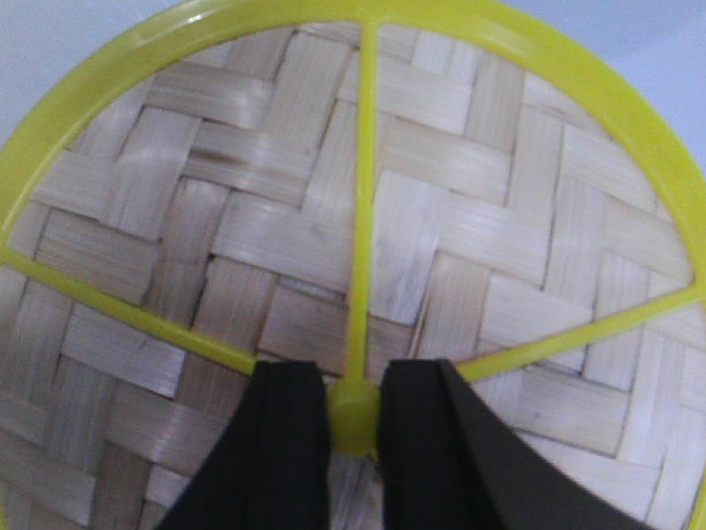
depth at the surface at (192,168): 14 cm
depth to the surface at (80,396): 13 cm
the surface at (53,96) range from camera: 15 cm
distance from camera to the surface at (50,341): 14 cm
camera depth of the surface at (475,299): 14 cm
